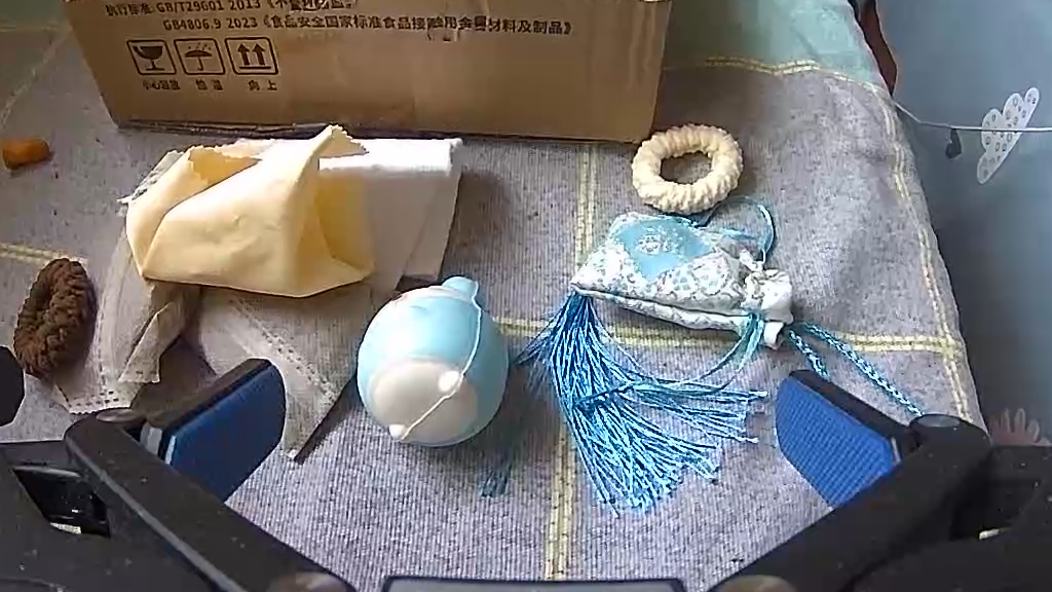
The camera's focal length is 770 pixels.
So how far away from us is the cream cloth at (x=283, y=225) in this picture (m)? about 0.220 m
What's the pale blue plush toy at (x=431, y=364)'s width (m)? about 0.045 m
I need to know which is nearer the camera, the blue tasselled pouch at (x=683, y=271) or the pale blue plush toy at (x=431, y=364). the pale blue plush toy
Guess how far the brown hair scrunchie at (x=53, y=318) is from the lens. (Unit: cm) about 22.6 cm
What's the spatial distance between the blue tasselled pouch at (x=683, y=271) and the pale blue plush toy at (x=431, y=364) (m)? about 0.095 m
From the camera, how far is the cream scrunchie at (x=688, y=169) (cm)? about 32.1 cm
